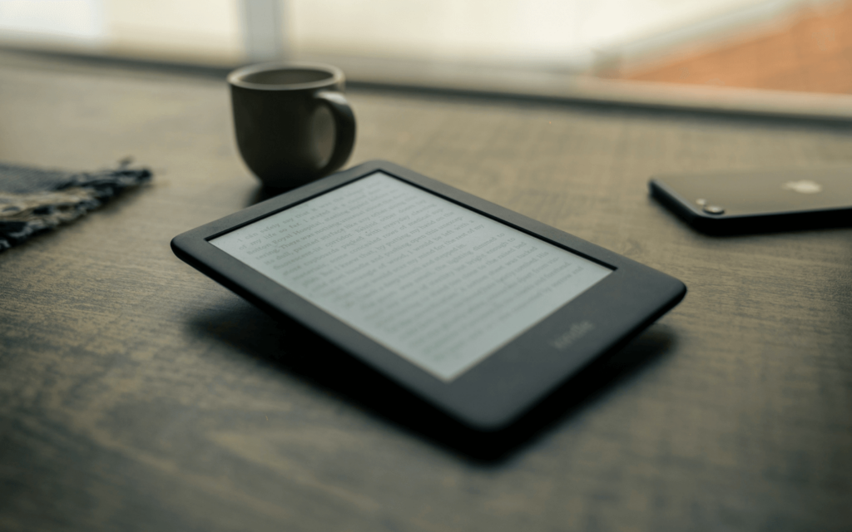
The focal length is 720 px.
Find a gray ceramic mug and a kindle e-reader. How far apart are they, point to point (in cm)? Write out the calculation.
Gray ceramic mug: at (290, 120), depth ~ 36.9 cm
Kindle e-reader: at (435, 284), depth ~ 26.4 cm
Gap in the image plane ~ 10.8 cm
Depth gap = 36.9 - 26.4 = 10.5 cm
Distance = sqrt(gap in the image plane**2 + depth gap**2) = sqrt(10.8**2 + 10.5**2) = 15.1 cm
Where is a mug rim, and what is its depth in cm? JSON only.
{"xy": [284, 66], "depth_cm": 40.9}
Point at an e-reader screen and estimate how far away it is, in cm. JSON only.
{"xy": [414, 271], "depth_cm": 27.2}
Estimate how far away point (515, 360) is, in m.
0.230
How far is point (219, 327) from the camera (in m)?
0.273
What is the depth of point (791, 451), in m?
0.223
